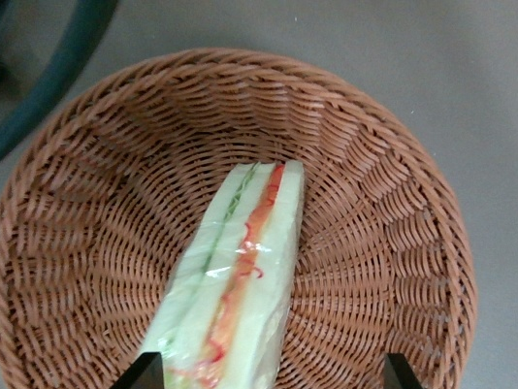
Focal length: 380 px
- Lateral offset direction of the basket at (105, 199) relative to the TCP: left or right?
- left
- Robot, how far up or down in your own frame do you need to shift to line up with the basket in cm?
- up 6.2 centimetres
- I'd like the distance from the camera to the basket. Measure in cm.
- ~25.7 centimetres
